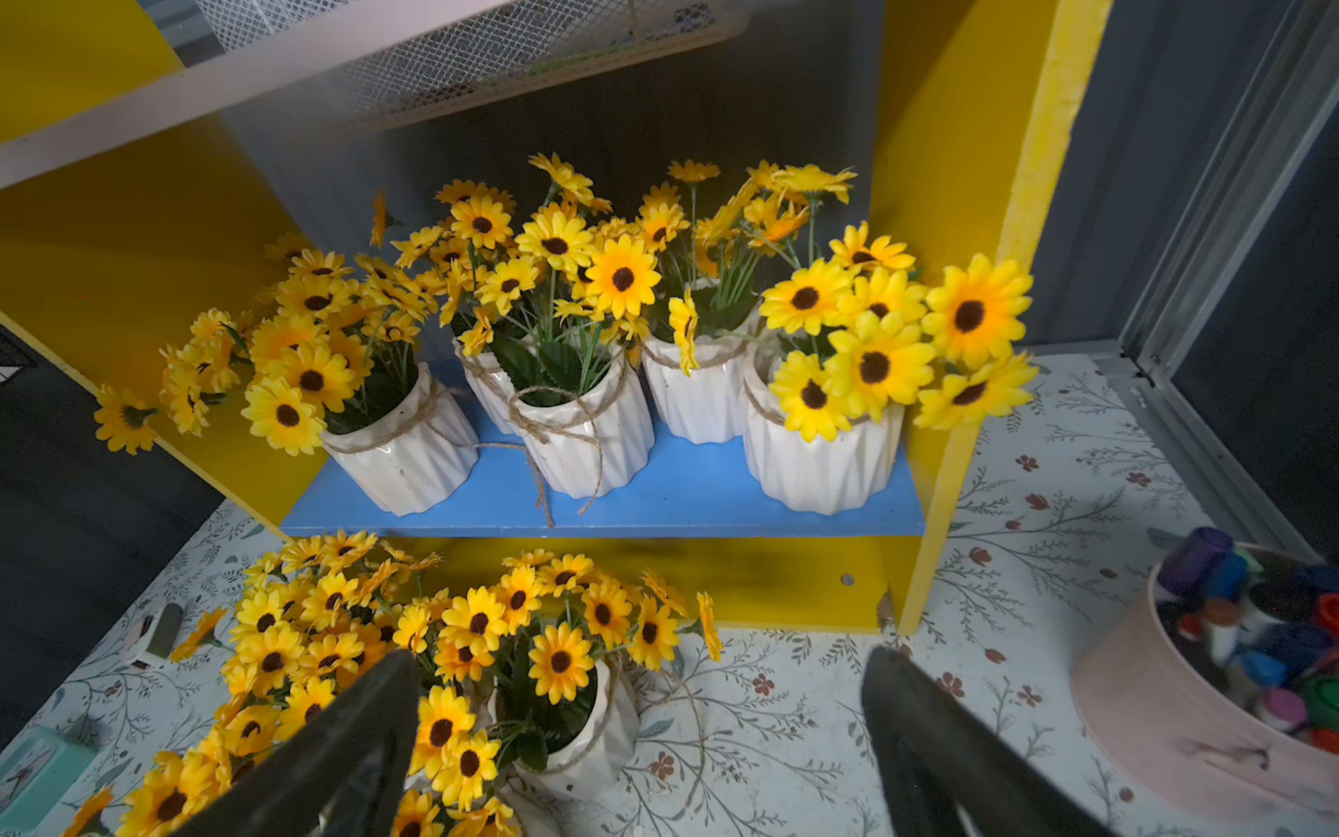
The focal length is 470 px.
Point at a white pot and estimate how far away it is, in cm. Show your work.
Position in the image: (415, 466)
Opposite edges: (383, 415), (444, 499)
Span in pixels = sqrt((444 - 383)^2 + (499 - 415)^2) = 104 px
Physical span: about 7.7 cm
Distance = focal length * physical span / span in pixels = 470 * 7.7 / 104 = 34.8 cm
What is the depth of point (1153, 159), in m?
0.411
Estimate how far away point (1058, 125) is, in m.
0.135
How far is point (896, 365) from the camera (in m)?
0.170
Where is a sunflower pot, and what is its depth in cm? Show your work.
Position in the image: (588, 455)
Opposite edges: (533, 458), (647, 407)
Span in pixels = sqrt((647 - 533)^2 + (458 - 407)^2) = 125 px
Physical span: about 8.3 cm
Distance = focal length * physical span / span in pixels = 470 * 8.3 / 125 = 31.2 cm
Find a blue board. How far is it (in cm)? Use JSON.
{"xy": [694, 495], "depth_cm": 32.0}
